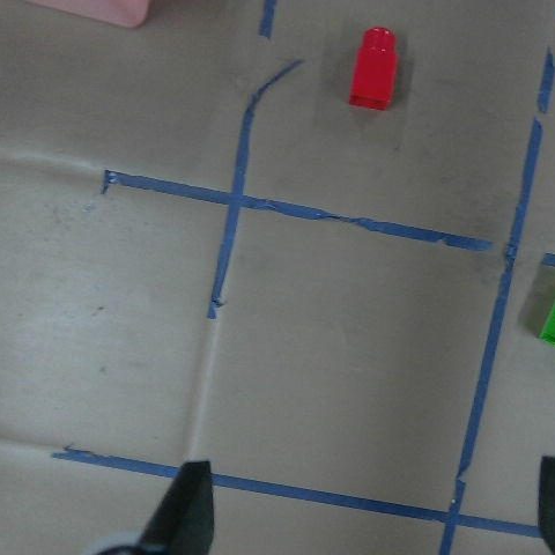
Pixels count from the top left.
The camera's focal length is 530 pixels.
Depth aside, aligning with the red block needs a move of 19 mm to the right and 195 mm up.
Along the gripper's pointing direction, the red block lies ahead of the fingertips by 273 mm.
